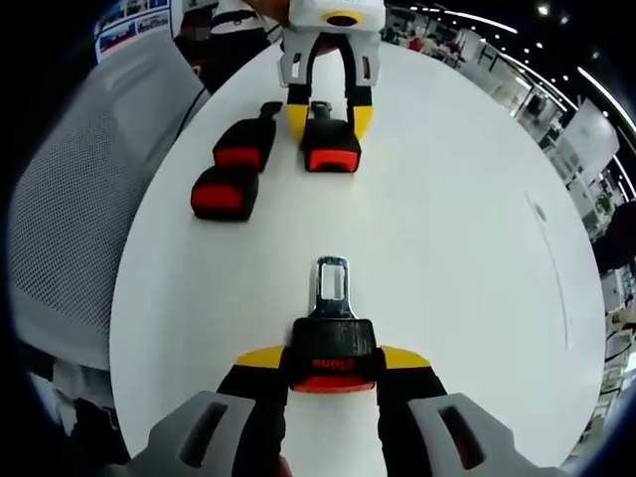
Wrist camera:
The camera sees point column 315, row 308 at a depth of 5.6 inches.
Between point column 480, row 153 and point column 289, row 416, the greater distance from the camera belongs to point column 480, row 153.
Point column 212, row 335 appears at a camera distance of 5.1 inches.
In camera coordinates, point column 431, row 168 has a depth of 9.2 inches.
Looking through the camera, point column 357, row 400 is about 4.7 inches away.
